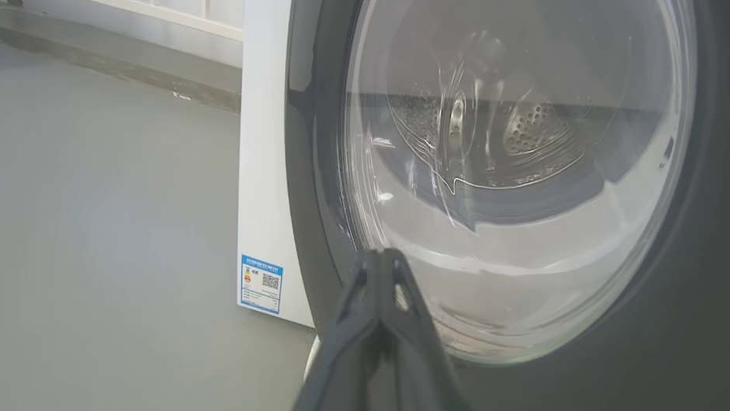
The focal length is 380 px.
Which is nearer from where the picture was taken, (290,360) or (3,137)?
(290,360)

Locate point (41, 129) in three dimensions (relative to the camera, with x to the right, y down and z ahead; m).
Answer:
(-0.761, -0.180, 0.932)

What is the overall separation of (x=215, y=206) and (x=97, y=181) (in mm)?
244

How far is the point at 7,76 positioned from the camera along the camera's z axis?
1.096 metres

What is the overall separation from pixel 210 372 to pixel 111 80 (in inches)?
42.29

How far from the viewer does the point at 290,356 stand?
0.602 metres

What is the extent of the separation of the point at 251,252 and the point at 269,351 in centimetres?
15.9

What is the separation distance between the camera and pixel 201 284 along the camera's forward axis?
26.70 inches

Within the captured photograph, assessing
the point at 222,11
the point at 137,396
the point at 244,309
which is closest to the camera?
the point at 137,396

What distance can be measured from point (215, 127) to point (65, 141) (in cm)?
34.4

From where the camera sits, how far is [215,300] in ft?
2.153

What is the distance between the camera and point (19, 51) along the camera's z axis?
122.8 cm

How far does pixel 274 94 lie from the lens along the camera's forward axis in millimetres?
439

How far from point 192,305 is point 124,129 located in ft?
2.025

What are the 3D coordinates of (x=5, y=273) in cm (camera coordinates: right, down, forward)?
(-55.3, 10.5, 61.6)

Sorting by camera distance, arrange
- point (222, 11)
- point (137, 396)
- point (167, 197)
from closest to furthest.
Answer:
point (137, 396) → point (167, 197) → point (222, 11)

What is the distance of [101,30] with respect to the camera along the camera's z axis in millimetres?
1293

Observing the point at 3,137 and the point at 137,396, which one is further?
the point at 3,137

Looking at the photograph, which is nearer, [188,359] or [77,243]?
[188,359]

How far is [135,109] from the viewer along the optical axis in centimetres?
111.1

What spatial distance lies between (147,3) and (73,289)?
0.937m

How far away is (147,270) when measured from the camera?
0.678 metres

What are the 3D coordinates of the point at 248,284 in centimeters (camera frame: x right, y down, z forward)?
(-17.3, 11.8, 59.9)
